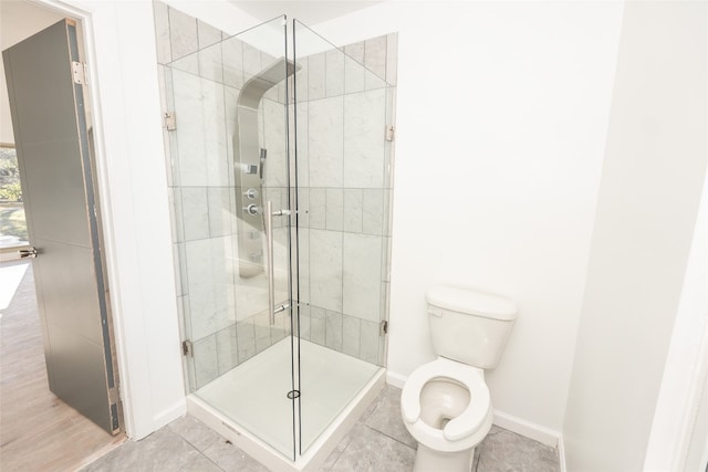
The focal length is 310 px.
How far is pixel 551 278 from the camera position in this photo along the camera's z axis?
157 cm

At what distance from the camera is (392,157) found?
1.91 metres

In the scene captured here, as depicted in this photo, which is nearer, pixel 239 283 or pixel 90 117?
pixel 90 117

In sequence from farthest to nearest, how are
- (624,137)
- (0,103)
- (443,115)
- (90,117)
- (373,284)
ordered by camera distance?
(0,103)
(373,284)
(443,115)
(90,117)
(624,137)

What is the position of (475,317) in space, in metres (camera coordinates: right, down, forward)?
(0.62, 0.42, 1.57)

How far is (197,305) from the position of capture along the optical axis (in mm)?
1826

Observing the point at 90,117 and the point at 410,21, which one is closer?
the point at 90,117

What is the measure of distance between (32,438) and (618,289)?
2801 mm

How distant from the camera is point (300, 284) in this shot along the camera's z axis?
5.26 feet

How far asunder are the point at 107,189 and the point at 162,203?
0.24m

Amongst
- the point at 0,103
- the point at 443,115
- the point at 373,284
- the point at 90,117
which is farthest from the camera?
the point at 0,103

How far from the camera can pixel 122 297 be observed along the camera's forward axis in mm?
1489

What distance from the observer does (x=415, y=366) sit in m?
2.03

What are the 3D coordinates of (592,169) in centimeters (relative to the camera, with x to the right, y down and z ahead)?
(110, -31, 142)

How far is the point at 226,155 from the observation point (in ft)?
5.65

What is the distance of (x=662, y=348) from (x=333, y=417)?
146cm

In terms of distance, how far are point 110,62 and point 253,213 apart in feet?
2.91

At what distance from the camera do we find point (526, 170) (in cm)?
156

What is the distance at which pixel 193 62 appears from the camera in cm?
163

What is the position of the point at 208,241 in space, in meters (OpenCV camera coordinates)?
(-0.86, 0.03, 1.82)

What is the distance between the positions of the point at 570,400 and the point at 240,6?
2.86 metres

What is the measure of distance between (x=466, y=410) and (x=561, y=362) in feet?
2.15

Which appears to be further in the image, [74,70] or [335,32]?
[335,32]
